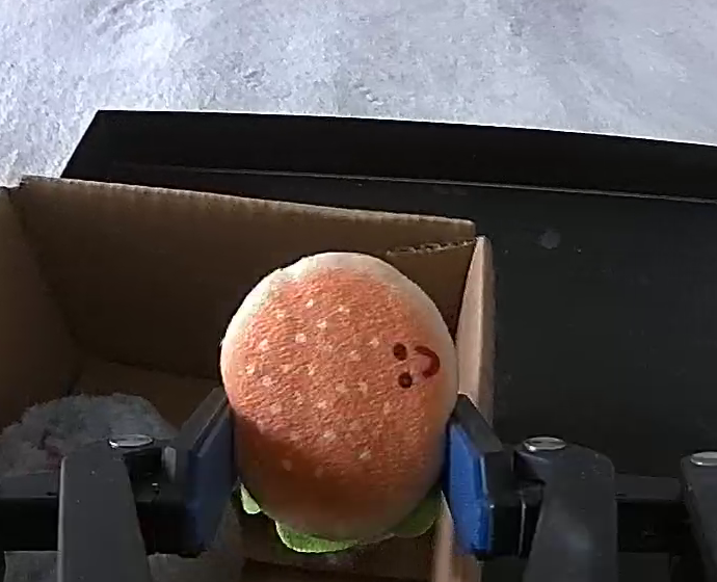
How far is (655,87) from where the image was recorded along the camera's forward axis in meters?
0.416

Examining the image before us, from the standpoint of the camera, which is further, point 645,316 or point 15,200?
point 645,316

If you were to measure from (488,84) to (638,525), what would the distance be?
1.187 feet

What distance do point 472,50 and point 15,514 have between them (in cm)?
40.7

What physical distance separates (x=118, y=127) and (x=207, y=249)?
14.9 centimetres

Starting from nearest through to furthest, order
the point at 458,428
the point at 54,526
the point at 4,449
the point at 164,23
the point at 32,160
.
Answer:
the point at 54,526 < the point at 458,428 < the point at 4,449 < the point at 32,160 < the point at 164,23

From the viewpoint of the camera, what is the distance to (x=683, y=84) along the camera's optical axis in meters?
0.420

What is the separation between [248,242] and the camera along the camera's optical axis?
0.218m

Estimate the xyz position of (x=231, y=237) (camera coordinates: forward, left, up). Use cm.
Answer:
(21.8, 3.6, 1.5)

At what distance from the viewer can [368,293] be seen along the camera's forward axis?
0.124 metres

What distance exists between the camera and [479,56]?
434 mm

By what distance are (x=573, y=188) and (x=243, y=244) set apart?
0.182m

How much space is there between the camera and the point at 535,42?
44.5 cm

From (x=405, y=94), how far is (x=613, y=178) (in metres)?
0.132

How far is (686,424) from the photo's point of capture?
0.271 metres

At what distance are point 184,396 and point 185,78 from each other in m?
0.222

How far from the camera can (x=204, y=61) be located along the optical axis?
43.2 centimetres

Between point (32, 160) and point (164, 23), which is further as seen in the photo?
point (164, 23)

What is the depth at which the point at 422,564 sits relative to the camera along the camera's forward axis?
230 mm

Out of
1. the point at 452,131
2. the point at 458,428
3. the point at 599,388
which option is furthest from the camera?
the point at 452,131

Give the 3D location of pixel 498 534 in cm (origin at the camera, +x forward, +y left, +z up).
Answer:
(9.2, -1.7, -3.0)

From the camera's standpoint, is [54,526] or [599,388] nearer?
[54,526]

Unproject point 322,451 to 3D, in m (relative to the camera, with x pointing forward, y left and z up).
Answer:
(0.116, 0.005, -0.024)
